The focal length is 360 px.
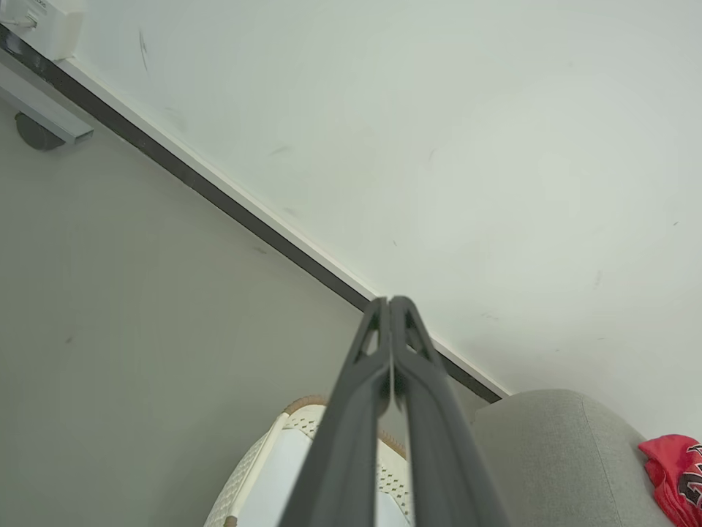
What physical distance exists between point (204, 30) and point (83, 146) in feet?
0.954

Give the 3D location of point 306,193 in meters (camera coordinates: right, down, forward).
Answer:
(-0.085, -0.136, 0.715)

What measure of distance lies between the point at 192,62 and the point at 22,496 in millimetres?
629

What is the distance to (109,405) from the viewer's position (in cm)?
45.7

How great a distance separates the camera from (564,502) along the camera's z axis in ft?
1.508

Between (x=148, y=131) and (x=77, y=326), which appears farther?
(x=148, y=131)

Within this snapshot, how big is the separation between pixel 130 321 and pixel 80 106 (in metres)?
0.437

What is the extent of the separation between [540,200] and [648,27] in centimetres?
28.2

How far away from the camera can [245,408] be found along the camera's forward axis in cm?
55.8

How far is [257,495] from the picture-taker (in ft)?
1.401

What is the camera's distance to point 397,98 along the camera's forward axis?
1.917 ft

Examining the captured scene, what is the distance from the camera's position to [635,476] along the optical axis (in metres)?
0.470

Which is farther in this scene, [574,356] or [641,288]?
[574,356]

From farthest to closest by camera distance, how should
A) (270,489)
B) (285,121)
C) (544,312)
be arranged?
(544,312), (285,121), (270,489)

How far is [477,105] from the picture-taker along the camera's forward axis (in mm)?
564

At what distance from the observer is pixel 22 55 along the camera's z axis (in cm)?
63.8

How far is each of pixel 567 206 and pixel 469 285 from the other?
0.249m

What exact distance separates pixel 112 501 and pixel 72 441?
0.082m

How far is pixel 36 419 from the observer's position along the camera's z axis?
1.340 feet

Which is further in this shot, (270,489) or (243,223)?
(243,223)

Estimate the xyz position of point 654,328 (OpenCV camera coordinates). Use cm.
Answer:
(68.1, 14.5, 73.0)

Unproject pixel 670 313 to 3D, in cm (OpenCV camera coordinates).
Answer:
(69.2, 10.7, 70.0)

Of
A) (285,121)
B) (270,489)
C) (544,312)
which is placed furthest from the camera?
(544,312)
